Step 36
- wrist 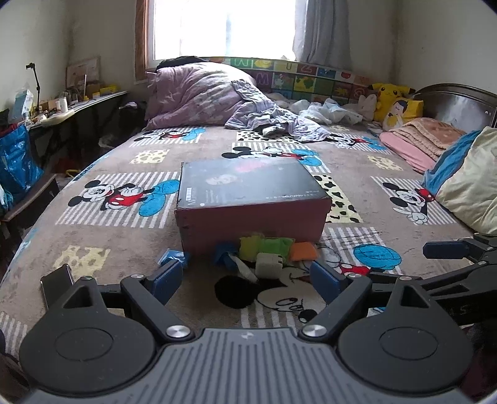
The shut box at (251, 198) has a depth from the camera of 397 mm.
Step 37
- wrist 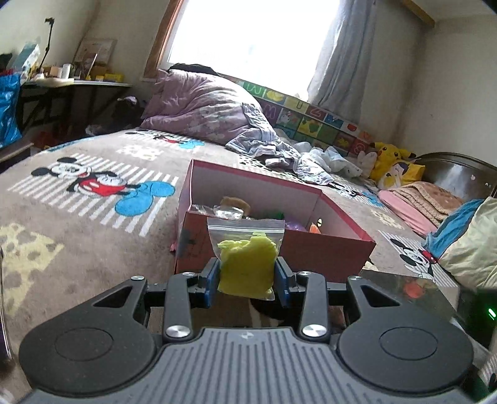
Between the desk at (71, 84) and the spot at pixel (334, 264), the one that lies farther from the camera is the desk at (71, 84).
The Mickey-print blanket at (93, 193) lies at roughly 376 mm from the camera.
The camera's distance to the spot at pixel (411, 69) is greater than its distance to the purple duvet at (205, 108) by 383 mm.
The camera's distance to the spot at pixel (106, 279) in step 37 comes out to 227 mm.
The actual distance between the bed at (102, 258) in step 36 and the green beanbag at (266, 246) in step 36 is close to 321 mm.
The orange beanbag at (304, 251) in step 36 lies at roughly 426 mm from the camera.
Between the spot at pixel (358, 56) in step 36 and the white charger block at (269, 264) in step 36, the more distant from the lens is the spot at pixel (358, 56) in step 36.
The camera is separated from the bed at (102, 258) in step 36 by 390 mm.
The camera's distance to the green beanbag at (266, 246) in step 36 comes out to 394 mm.
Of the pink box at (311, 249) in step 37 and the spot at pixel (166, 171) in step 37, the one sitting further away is the spot at pixel (166, 171) in step 37.
